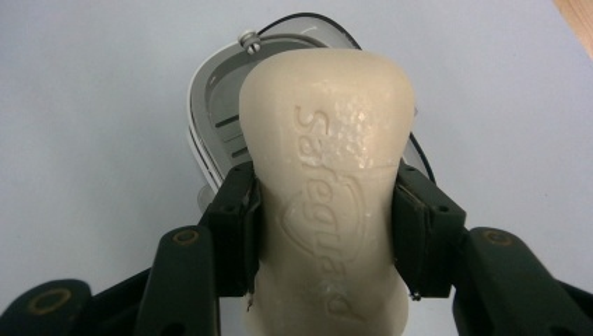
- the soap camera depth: 0.078 m
